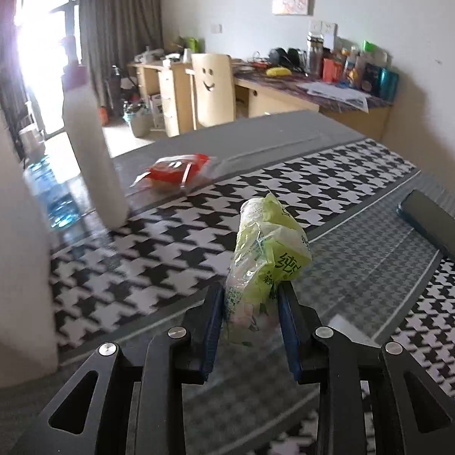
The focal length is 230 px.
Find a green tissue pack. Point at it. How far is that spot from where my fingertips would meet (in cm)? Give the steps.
Where the fingertips would meet: at (249, 288), depth ≈ 13.1 cm
Green tissue pack: at (266, 252), depth ≈ 11.2 cm
Ahead = object depth − fingertip depth = 11.2 − 13.1 = -1.9 cm
Right of the fingertips ≈ 0.8 cm
Down from the fingertips ≈ -2.3 cm
Straight-line distance = √(ahead² + right² + down²) = √((-1.9)² + 0.8² + (-2.3)²) = 3.1 cm
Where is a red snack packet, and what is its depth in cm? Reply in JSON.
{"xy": [176, 170], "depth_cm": 25.1}
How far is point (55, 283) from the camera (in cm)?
16.5
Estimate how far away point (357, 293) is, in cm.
17.7
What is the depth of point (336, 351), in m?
0.07
